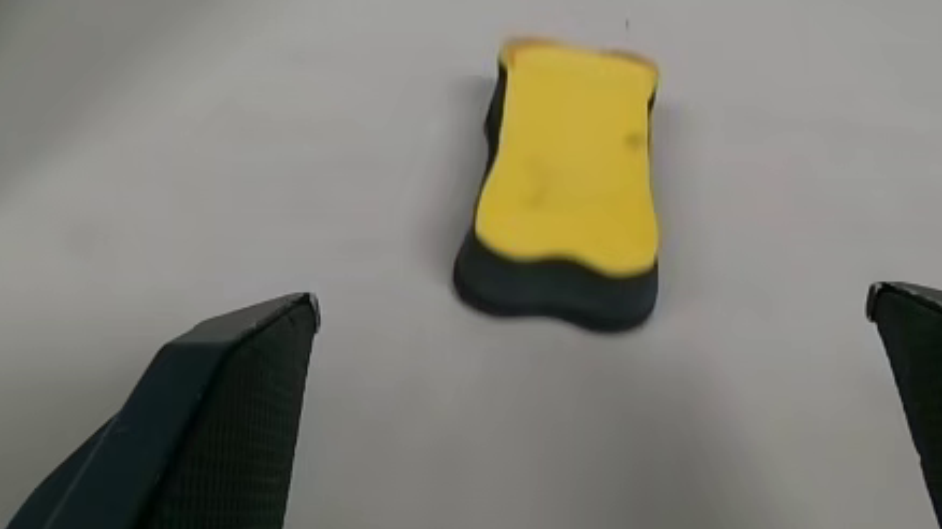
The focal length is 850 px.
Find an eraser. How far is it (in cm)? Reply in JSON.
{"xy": [564, 179], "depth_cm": 17.3}
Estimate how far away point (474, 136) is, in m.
0.195
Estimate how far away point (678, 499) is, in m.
0.135
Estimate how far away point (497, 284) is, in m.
0.159
